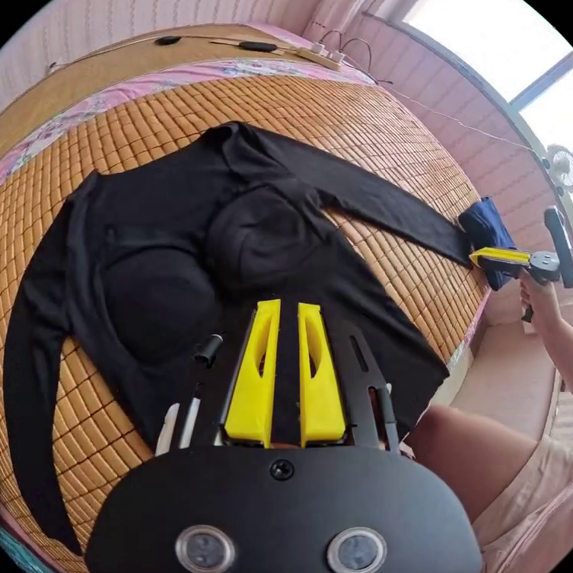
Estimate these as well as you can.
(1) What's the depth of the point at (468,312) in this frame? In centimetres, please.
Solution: 39.9 cm
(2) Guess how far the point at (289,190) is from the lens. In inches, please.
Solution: 12.6 in
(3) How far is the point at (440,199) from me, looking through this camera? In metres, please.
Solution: 0.495 m
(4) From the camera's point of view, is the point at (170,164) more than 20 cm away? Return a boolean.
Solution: true
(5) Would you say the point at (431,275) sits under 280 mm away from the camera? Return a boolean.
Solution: false
